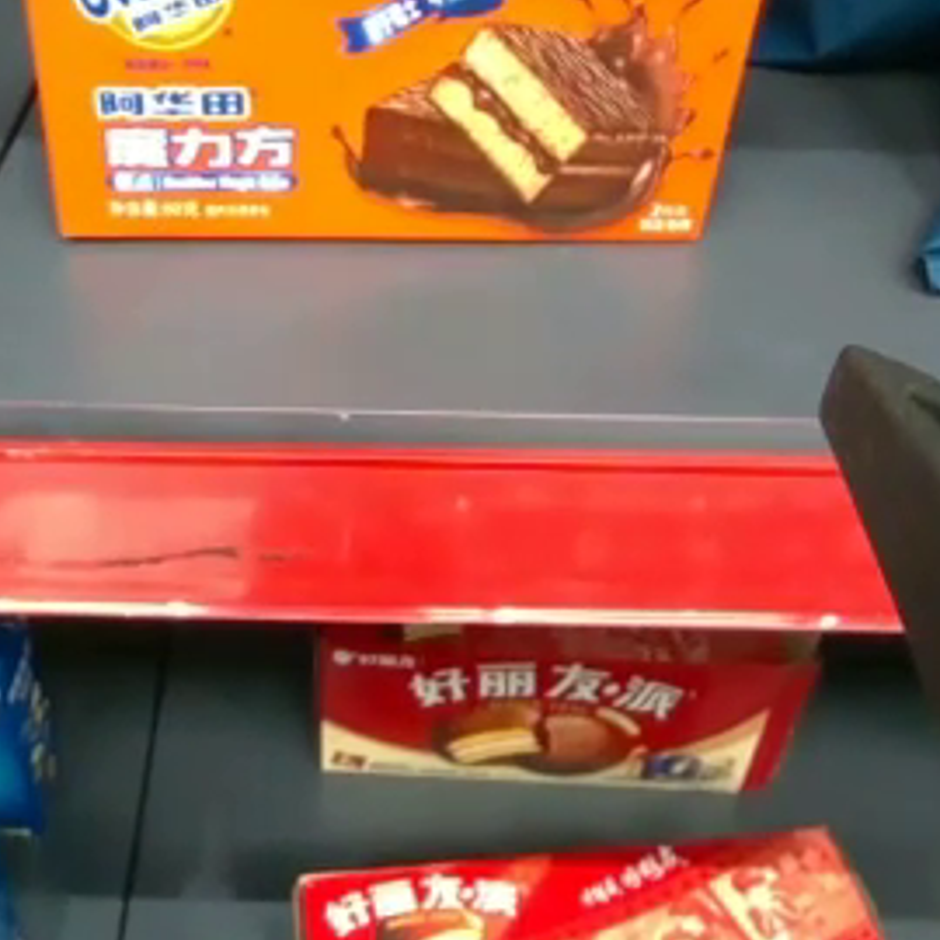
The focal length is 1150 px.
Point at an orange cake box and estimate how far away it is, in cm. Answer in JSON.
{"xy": [395, 12], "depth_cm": 28.5}
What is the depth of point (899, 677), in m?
0.671
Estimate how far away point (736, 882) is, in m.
0.488
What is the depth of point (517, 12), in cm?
28.8
